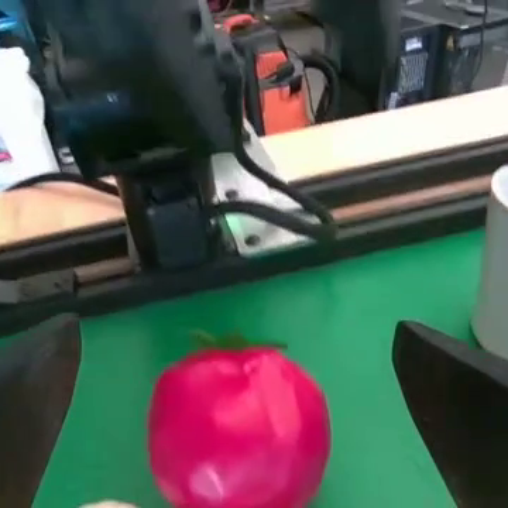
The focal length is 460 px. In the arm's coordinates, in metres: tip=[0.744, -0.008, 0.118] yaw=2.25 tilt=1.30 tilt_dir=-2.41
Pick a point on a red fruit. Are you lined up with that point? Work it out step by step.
Red fruit: pixel (240, 425)
Spot straight below the gripper: (267, 459)
Error right in the picture ~ -0.007 m
Error up in the picture ~ 0.007 m
Picture right, in the arm's axes = (cos(yaw), sin(yaw)) = (cos(2.25), sin(2.25)) = (-0.628, 0.778)
Picture up, in the arm's axes = (-sin(yaw), cos(yaw)) = (-0.778, -0.628)
Move = error right * picture right + error up * picture up = -0.007 * (-0.628, 0.778) + 0.007 * (-0.778, -0.628) = (-0.001, -0.010) m
New position = tip + move = (0.744, -0.008) + (-0.001, -0.010) = (0.743, -0.018) m
Length of the move = sqrt((-0.001)**2 + (-0.010)**2) = 0.010 m
Lined up (within 0.02 m)? 0.010 < 0.02, so yes
